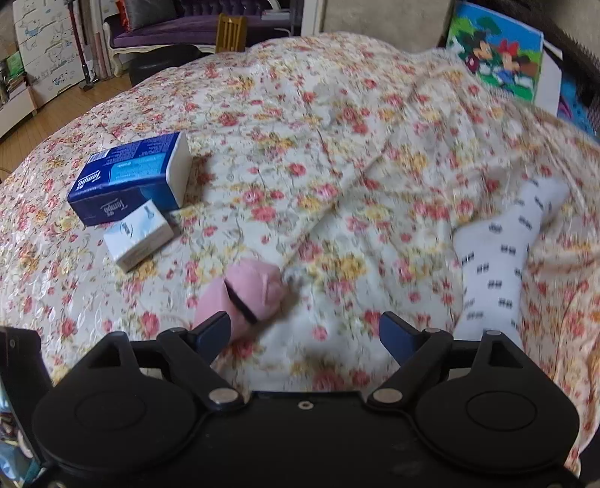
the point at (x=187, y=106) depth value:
431 millimetres
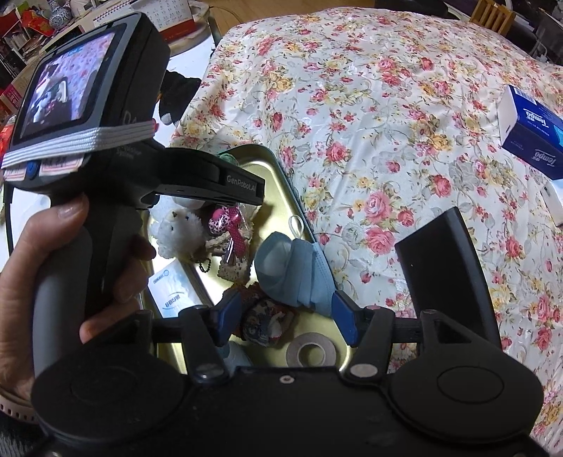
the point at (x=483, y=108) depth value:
268 millimetres
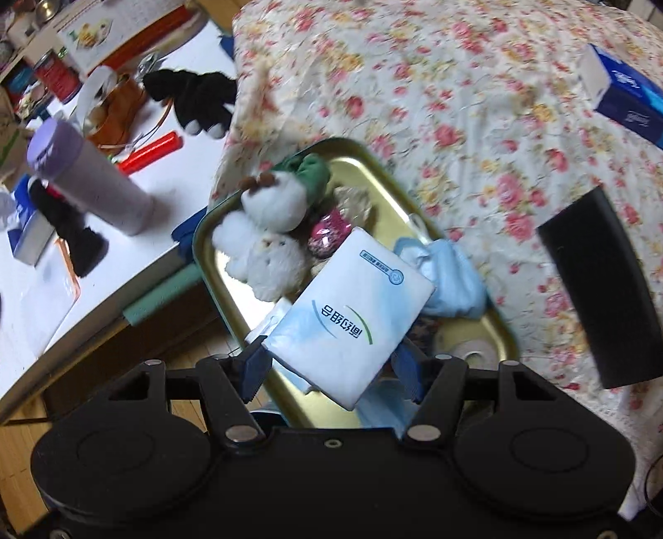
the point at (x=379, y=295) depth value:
125 millimetres
